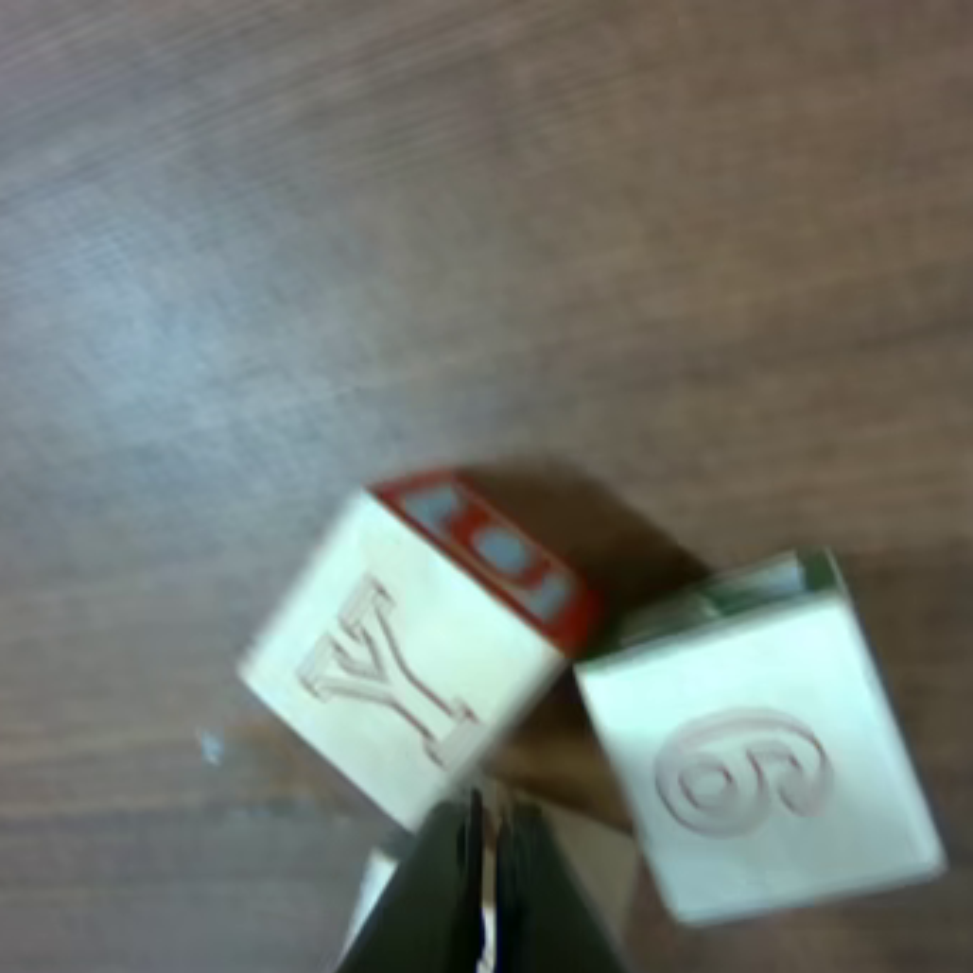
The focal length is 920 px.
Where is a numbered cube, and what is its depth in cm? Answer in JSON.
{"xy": [424, 634], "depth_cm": 10.5}
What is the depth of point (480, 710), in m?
0.10
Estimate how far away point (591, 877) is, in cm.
13.5
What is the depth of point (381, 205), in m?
0.13
